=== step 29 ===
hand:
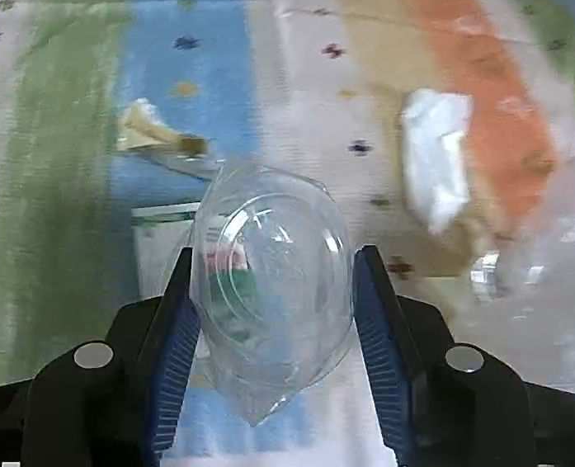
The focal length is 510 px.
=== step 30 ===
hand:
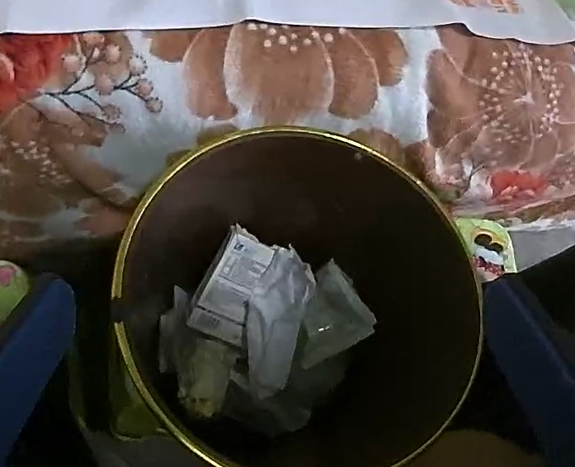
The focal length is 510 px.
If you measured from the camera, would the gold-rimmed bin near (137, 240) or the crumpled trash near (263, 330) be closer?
The gold-rimmed bin.
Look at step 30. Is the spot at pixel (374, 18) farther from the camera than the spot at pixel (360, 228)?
Nope.
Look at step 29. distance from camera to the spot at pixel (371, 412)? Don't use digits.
Three hundred seven millimetres.
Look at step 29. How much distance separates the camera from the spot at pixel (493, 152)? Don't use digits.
Four hundred fifty-eight millimetres.
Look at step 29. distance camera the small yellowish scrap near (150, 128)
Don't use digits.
Three hundred fifty-one millimetres.
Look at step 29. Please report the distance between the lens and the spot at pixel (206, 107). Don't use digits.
Four hundred nine millimetres.
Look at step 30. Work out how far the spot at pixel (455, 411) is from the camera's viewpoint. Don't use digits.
Three hundred two millimetres.
